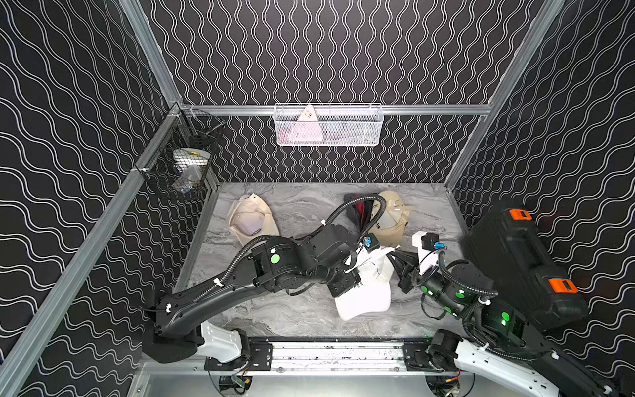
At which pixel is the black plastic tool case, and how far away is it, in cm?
(507, 249), 75.6 cm
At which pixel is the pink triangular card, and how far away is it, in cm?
(303, 132), 89.4 cm
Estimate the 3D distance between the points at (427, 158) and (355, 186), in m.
0.36
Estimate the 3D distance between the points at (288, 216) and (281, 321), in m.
0.44
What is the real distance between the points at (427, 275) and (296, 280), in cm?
31.3
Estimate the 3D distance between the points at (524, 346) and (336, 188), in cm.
89.9
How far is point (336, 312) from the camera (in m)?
0.72
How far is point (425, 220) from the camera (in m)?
1.10
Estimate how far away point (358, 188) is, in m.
1.22
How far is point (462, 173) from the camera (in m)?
1.18
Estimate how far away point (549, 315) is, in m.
0.61
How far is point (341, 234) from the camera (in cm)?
42.9
